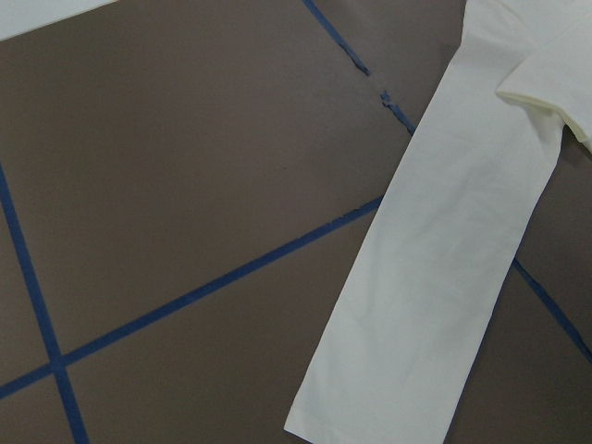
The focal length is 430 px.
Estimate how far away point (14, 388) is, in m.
0.354
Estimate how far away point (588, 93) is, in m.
0.485
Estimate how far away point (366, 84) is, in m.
0.489
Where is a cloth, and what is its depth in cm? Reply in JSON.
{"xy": [393, 358], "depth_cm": 36.7}
